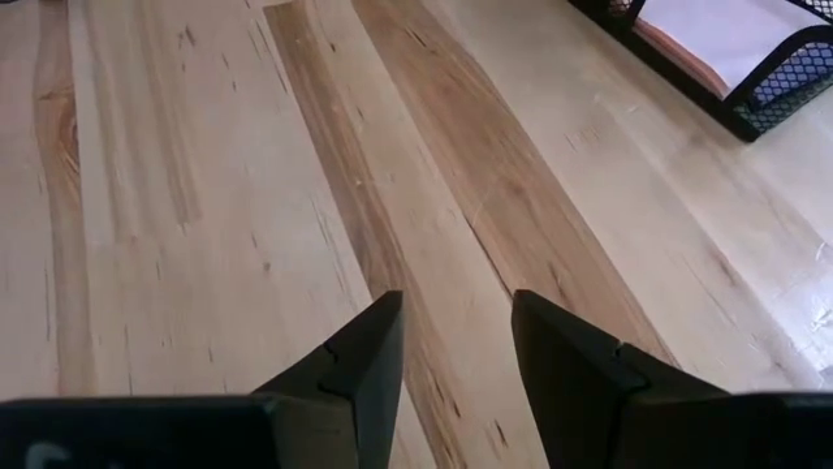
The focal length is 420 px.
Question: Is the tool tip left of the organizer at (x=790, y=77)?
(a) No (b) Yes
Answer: (b) Yes

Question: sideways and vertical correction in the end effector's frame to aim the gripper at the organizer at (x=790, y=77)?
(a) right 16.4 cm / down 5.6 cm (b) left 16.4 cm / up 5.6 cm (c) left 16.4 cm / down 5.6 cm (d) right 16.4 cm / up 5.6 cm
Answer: (d) right 16.4 cm / up 5.6 cm

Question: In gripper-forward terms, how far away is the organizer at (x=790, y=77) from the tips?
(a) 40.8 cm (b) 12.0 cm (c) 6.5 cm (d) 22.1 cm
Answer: (b) 12.0 cm

